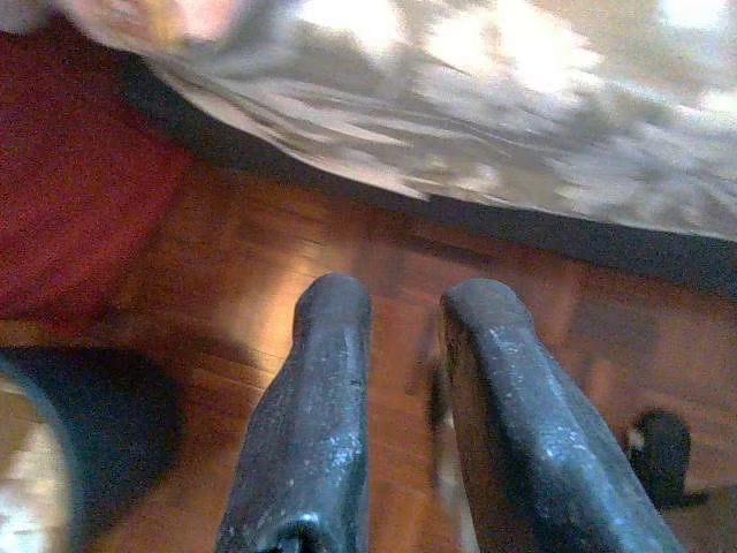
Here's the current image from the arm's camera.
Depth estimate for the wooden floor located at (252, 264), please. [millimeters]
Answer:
669 mm
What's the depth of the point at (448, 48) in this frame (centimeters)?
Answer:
29.0 cm
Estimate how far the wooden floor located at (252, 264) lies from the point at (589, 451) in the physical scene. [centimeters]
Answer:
64.4 cm
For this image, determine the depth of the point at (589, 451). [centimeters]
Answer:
5.6 cm
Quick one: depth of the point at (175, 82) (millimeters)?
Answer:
424 mm
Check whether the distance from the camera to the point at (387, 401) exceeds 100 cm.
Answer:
no
